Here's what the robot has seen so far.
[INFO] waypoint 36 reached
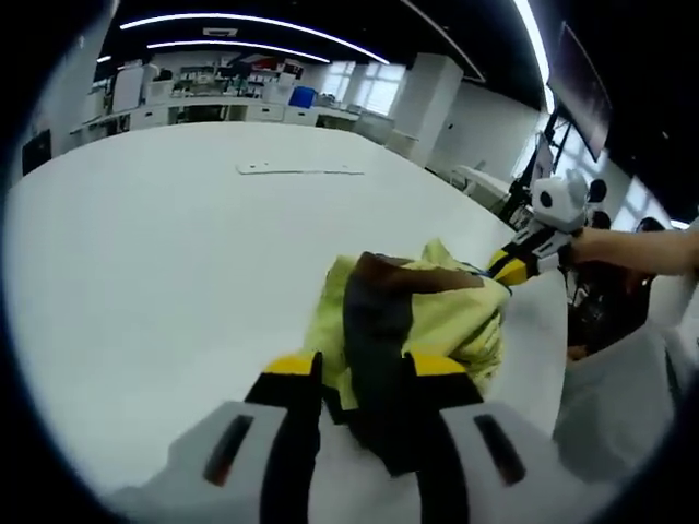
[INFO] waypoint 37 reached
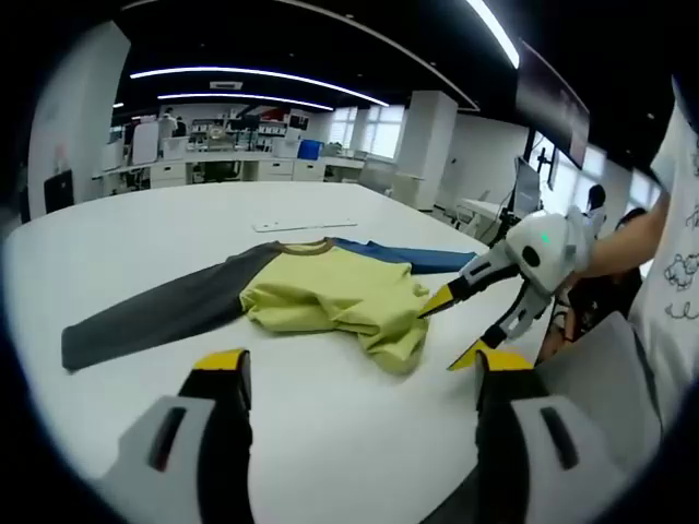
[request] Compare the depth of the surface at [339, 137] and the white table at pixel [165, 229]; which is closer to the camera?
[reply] white table at pixel [165, 229]
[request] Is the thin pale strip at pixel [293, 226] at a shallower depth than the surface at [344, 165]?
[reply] yes
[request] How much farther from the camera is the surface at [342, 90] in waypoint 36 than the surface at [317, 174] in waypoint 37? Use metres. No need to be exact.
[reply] 2.8
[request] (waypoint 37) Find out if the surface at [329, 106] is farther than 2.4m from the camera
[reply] yes
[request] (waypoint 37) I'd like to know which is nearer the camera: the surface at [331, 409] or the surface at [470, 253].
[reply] surface at [331, 409]
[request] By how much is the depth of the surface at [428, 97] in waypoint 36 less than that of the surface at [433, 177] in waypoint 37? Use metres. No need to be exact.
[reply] 1.0
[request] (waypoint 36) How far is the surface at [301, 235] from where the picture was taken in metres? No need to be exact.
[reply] 0.3
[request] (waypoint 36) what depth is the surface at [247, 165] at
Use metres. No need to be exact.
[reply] 0.4
